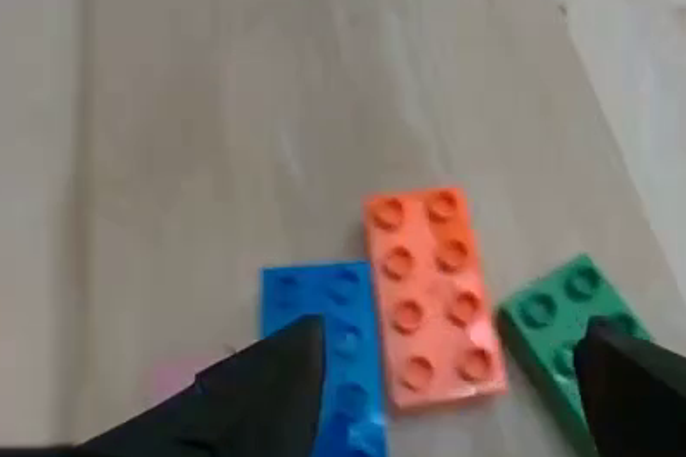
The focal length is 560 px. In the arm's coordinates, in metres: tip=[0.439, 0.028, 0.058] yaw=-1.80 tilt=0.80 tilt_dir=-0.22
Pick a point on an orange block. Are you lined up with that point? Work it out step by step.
Orange block: at (430, 295)
Where the gripper would land if lowered vertically: (441, 382)
Error right in the picture: about -0.003 m
Error up in the picture: about 0.024 m
Picture right, in the arm's axes = (cos(yaw), sin(yaw)) = (cos(-1.80), sin(-1.80)) = (-0.227, -0.974)
Picture up, in the arm's axes = (-sin(yaw), cos(yaw)) = (0.974, -0.227)
Move = error right * picture right + error up * picture up = -0.003 * (-0.227, -0.974) + 0.024 * (0.974, -0.227) = (0.024, -0.003) m
Target = tip + move = (0.439, 0.028) + (0.024, -0.003) = (0.463, 0.025) m
Distance to move = sqrt(0.024^2 + (-0.003)^2) = 0.024 m
Lined up (within 0.02 m)? 0.024 >= 0.02, so no
